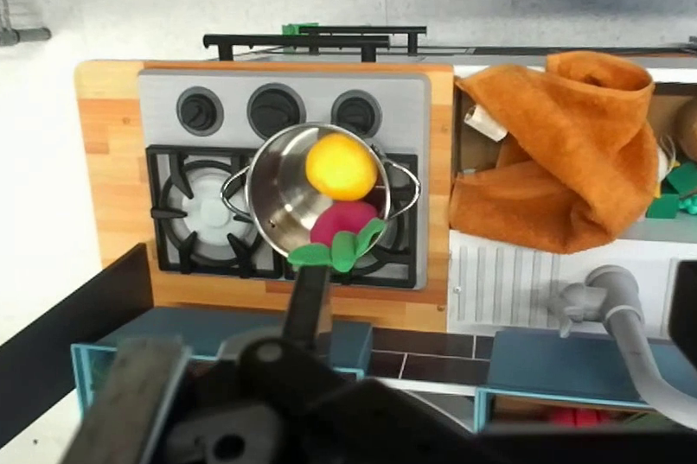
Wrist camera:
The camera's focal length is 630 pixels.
need distance the plushy at pixel (342, 222) to the yellow round toy at pixel (342, 168)
Give it in centimetres. Round it. Answer: 5 centimeters
The yellow round toy — how wide is it in reality in centimetres? Round it. Answer: 6 centimeters
depth of the plushy
Give it in centimetres. Round it. Answer: 55 centimeters
Distance of the pot from the lens in centimetres? Round it. Answer: 59 centimeters
